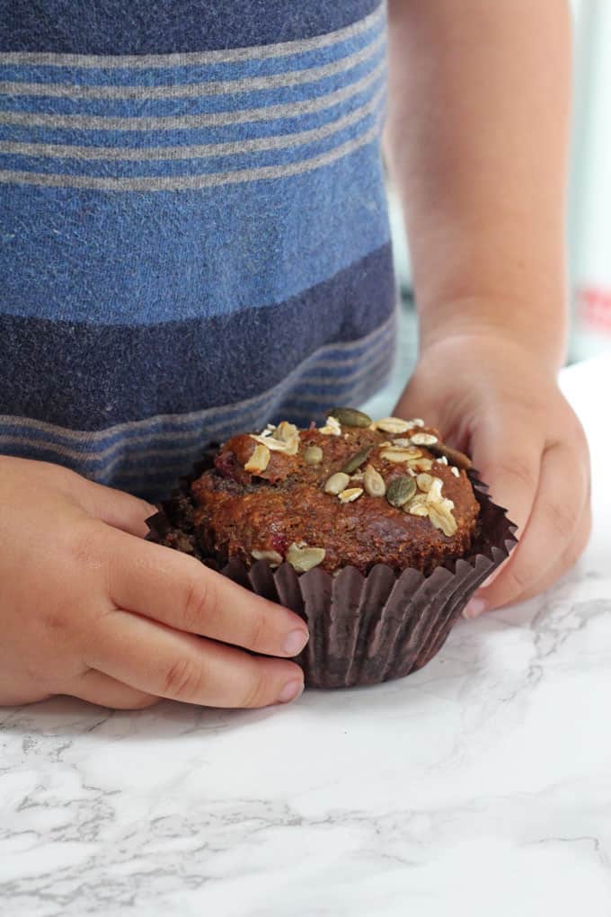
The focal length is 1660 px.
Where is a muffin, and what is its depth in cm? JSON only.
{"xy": [344, 535], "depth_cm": 33.5}
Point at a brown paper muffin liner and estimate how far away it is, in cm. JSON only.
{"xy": [365, 603], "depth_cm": 33.6}
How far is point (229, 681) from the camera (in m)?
0.328
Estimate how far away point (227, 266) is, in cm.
36.8
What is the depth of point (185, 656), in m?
0.327
